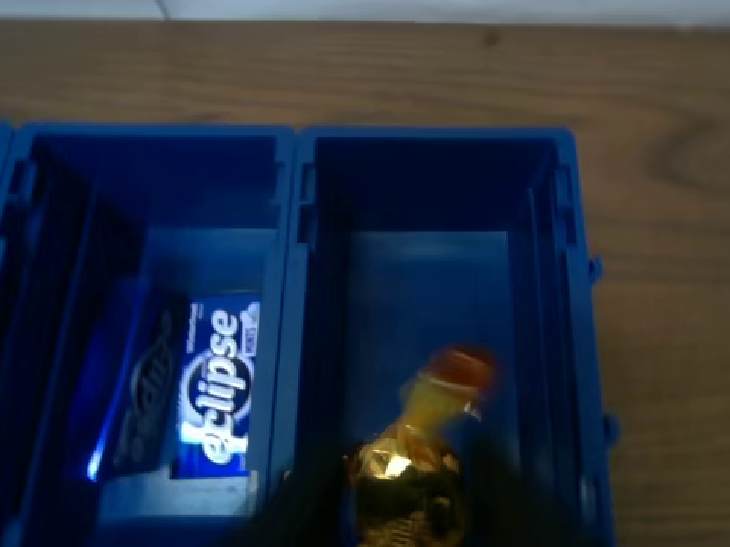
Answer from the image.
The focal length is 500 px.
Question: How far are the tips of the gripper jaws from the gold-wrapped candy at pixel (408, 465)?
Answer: 15 millimetres

